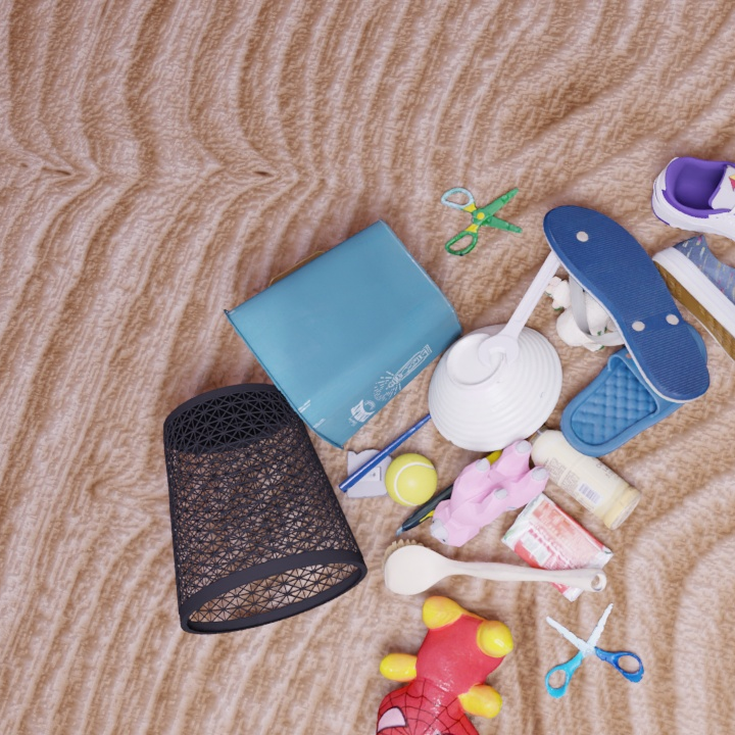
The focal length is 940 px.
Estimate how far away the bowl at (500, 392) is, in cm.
113.8
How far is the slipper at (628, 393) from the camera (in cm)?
111.3
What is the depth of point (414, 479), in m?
1.127
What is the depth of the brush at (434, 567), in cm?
109.2
